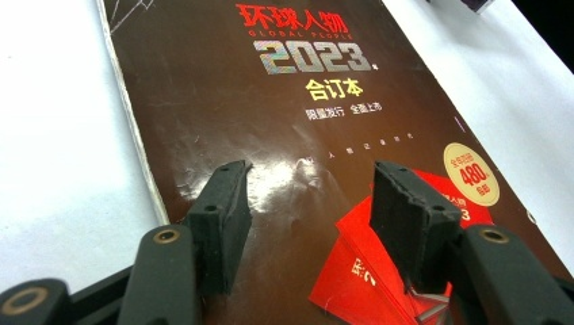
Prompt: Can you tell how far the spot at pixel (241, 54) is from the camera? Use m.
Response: Roughly 0.147 metres.

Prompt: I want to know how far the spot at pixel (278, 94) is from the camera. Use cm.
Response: Roughly 14.5 centimetres.

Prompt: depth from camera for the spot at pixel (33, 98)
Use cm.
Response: Roughly 10.2 centimetres.

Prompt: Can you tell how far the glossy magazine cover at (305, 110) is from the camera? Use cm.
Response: Roughly 14.8 centimetres.

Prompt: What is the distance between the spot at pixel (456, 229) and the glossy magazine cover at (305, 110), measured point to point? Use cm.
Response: Roughly 9.6 centimetres.

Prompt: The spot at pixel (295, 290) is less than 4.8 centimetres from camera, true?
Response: Nope.

